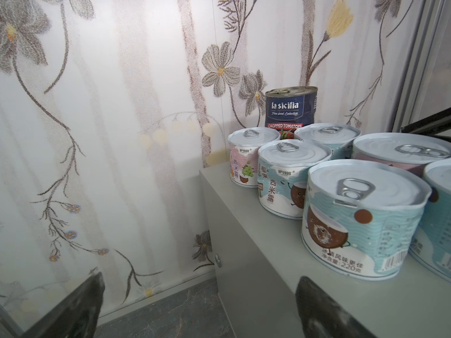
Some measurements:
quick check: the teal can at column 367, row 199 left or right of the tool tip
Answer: right
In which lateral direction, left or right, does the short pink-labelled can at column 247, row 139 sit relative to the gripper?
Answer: right
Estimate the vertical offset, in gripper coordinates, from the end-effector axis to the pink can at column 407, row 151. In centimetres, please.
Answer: 2.3 up
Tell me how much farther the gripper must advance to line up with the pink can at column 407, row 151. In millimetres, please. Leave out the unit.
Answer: 106
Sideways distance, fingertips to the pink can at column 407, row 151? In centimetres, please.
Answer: 19.7 right
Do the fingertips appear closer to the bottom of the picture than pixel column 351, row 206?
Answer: yes
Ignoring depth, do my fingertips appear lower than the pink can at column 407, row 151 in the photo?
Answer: yes
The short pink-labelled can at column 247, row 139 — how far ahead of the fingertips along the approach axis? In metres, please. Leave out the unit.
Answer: 0.208
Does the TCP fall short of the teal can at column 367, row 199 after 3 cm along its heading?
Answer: yes
